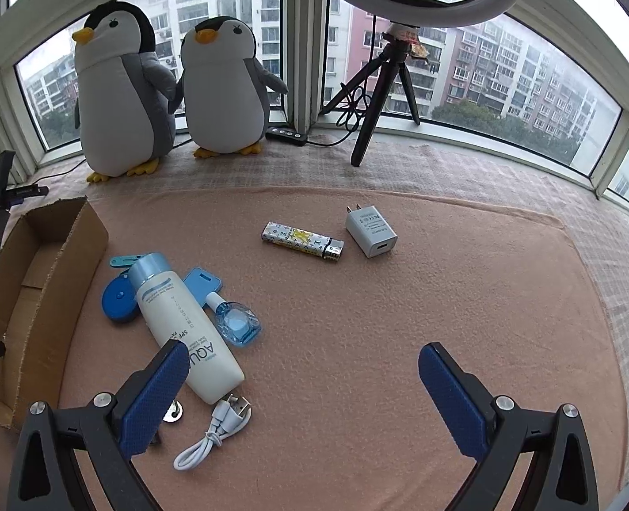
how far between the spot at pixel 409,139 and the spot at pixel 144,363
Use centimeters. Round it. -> approx. 51 cm
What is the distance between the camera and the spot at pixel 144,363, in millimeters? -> approx. 191 mm
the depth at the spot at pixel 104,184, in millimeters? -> approx. 344 mm
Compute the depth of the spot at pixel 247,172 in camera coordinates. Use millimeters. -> approx. 356 mm
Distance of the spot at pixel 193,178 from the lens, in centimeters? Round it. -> approx. 35 cm
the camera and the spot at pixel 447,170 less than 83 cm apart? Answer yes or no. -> yes
